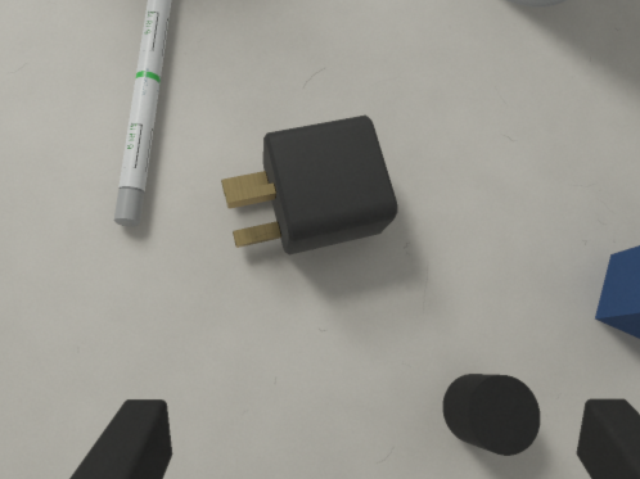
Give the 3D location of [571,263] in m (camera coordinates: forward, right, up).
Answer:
(0.236, 0.113, -0.011)

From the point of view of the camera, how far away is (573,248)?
23.8 centimetres

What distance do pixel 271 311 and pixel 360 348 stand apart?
0.039 meters

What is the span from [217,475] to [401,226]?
0.122m

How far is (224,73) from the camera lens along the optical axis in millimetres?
237

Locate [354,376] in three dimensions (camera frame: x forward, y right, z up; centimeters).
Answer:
(21.4, 1.4, -5.5)

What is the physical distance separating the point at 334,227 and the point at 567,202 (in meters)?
0.121

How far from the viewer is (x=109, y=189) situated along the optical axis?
22.0 cm

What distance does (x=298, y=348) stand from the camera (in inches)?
8.42

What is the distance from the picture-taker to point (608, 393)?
0.224 meters

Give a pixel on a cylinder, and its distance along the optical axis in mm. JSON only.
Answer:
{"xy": [492, 412], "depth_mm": 190}

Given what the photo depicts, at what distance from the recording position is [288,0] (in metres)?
0.250

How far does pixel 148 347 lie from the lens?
0.681 ft

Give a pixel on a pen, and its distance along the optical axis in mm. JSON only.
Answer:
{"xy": [147, 87], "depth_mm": 221}

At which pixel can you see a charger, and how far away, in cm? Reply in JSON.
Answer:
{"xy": [318, 186], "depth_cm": 19.3}

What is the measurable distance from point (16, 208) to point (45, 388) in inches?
2.79

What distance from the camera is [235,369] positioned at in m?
0.209
